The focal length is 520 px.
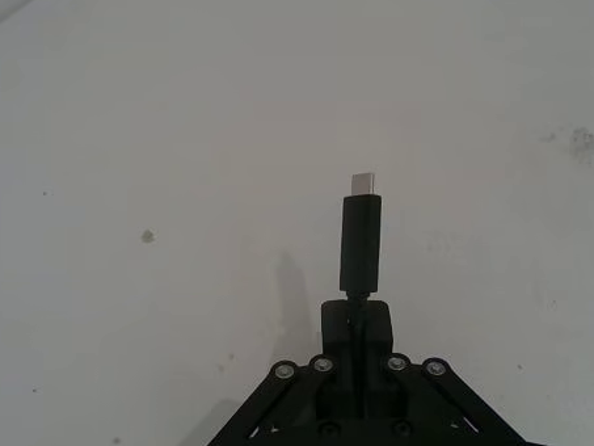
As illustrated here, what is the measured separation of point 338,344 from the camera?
0.16 meters

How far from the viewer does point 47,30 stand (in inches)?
13.72

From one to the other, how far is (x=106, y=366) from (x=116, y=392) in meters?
0.01

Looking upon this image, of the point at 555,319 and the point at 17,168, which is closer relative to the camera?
the point at 555,319

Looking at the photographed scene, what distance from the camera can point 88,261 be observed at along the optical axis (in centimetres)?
25.9

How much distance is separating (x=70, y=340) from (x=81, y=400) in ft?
0.10

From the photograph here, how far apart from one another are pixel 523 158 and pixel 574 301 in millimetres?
69

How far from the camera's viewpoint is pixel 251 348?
22.1cm

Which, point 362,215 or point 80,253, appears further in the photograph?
point 80,253

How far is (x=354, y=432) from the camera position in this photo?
113mm

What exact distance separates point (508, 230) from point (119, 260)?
180 millimetres

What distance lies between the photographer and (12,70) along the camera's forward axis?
0.33 metres

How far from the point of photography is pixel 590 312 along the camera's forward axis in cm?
18.8

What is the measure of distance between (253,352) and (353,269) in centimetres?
7.8

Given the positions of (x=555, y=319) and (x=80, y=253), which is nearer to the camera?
(x=555, y=319)

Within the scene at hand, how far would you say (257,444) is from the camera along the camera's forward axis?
0.364 feet

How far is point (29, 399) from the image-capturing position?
8.87 inches

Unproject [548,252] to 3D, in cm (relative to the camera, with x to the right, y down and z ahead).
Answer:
(10.2, 1.2, 20.1)

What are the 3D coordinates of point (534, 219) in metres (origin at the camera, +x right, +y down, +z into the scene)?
(0.099, -0.001, 0.209)

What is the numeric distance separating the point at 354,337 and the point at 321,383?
19 millimetres

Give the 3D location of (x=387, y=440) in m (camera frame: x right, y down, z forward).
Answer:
(0.020, 0.048, 0.111)
